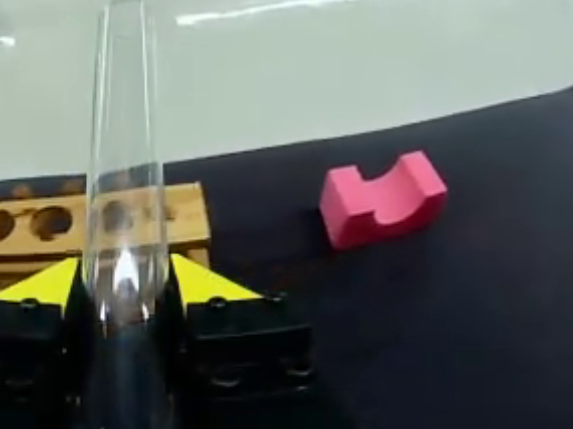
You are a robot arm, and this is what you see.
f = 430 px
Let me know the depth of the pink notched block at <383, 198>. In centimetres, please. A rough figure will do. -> 29
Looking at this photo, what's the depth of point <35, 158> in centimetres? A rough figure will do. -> 137
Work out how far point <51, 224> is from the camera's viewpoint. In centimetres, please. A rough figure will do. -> 19
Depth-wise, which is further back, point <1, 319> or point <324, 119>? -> point <324, 119>
